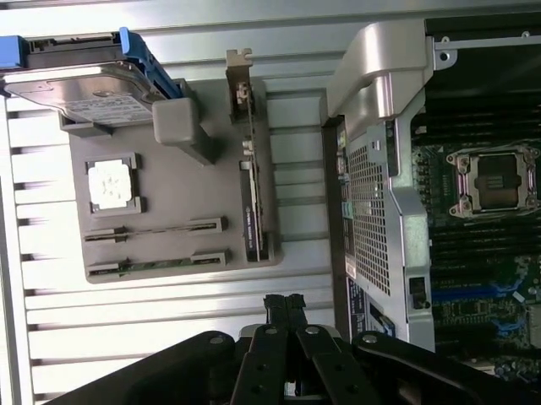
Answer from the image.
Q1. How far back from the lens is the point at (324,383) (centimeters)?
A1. 7.8 centimeters.

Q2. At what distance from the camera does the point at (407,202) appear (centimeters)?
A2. 20.9 centimeters.

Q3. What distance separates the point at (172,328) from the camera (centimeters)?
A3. 37.3 centimeters.

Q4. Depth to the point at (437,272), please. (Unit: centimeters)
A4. 35.4 centimeters.

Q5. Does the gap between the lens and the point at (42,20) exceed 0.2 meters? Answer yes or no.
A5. Yes.

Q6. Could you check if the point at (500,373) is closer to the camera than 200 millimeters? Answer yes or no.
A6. No.

